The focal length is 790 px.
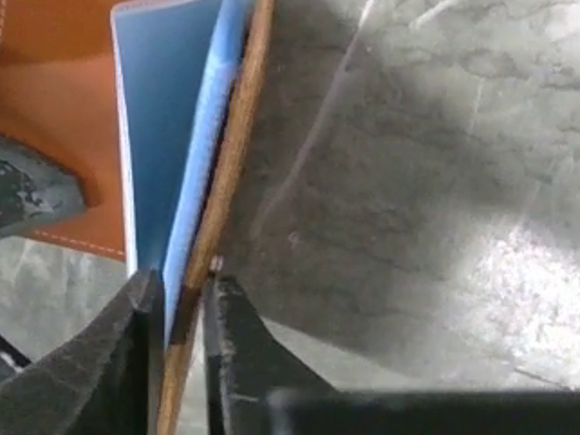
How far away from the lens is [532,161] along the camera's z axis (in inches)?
6.33

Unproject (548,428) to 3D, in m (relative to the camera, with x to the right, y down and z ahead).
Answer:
(0.011, 0.009, 0.034)

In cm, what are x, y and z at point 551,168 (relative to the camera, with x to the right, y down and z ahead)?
(5.1, -1.0, 15.9)

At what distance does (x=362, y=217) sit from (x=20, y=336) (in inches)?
7.94

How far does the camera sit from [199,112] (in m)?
0.146

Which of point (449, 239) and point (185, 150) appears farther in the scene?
point (449, 239)

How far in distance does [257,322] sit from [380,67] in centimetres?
8.6

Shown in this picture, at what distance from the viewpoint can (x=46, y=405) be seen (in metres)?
0.081

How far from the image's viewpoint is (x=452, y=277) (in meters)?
0.180

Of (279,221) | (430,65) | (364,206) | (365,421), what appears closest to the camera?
(365,421)

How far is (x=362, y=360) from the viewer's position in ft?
0.667

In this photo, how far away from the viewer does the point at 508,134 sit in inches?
6.42

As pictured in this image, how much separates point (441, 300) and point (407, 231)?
1.7 cm

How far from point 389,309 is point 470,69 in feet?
0.203

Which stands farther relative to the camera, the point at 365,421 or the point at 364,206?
the point at 364,206

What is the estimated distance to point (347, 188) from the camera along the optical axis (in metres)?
0.194

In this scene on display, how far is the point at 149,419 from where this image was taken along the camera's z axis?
126mm

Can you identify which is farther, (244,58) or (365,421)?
(244,58)

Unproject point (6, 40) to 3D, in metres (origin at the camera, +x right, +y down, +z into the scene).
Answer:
(-0.077, -0.048, 0.206)

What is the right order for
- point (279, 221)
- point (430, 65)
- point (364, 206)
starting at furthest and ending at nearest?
point (279, 221) > point (364, 206) > point (430, 65)

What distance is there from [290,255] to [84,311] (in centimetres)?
11.4

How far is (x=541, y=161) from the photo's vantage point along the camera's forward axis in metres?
0.160
